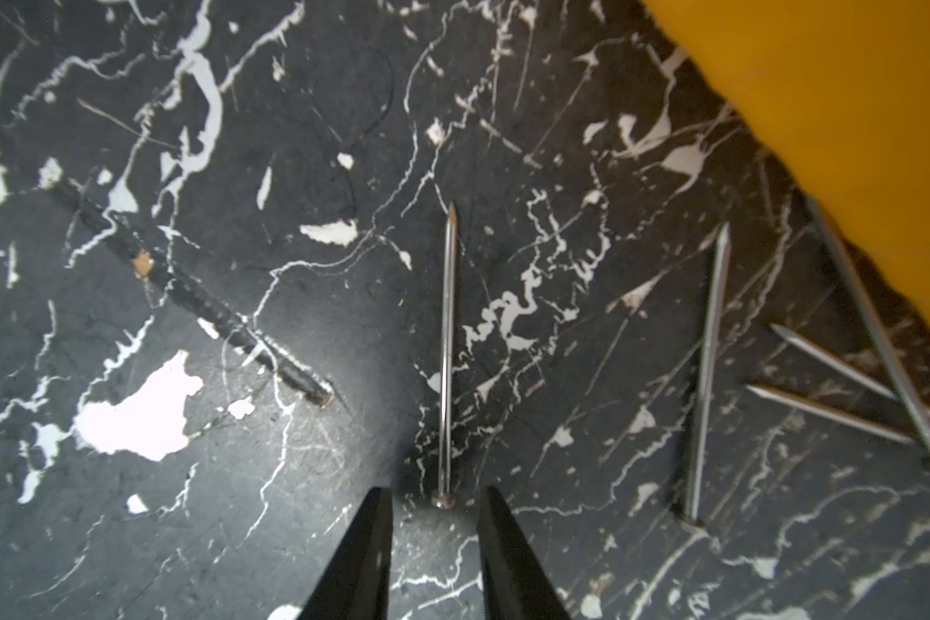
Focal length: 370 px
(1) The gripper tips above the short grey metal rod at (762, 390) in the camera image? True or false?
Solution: False
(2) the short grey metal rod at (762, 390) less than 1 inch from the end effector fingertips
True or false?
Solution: False
